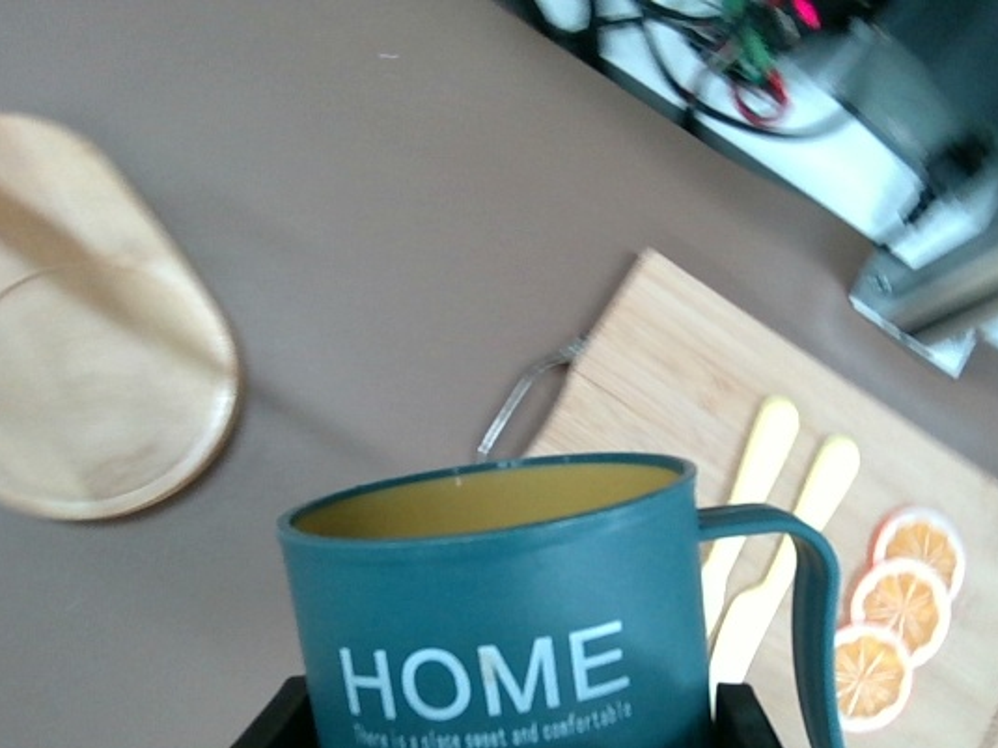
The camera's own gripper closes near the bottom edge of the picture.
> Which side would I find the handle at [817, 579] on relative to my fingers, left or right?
Right, I think.
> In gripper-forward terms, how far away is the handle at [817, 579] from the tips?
Around 7 mm forward.
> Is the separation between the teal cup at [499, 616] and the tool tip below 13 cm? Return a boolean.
true
